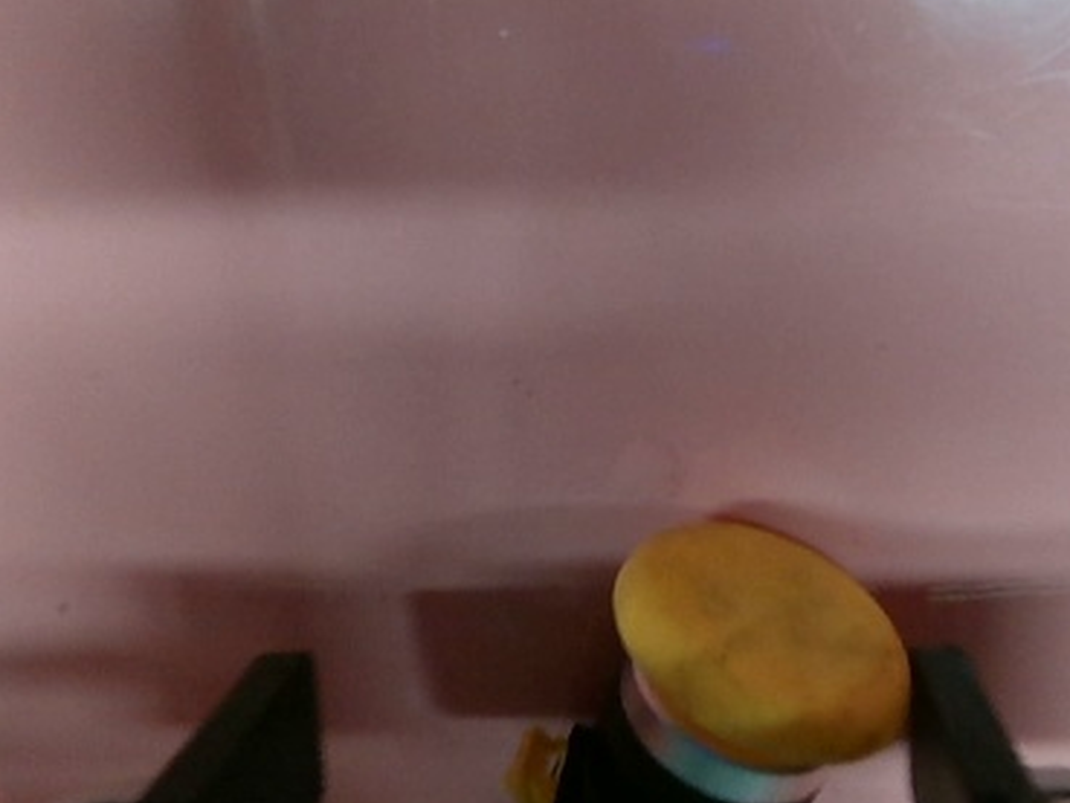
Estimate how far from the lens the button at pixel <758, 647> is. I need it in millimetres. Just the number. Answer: 143
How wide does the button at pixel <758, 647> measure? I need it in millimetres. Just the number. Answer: 39
